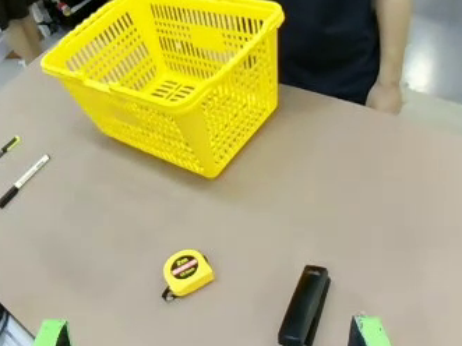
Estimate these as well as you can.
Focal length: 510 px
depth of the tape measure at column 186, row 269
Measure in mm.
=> I'd say 670 millimetres.
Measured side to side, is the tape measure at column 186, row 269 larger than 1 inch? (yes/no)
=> yes
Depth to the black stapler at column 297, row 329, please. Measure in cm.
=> Roughly 54.4 centimetres.
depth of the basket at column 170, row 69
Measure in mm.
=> 991 millimetres.
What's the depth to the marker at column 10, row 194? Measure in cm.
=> 89.9 centimetres.
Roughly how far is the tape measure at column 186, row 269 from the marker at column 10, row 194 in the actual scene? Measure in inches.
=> ~16.4 inches
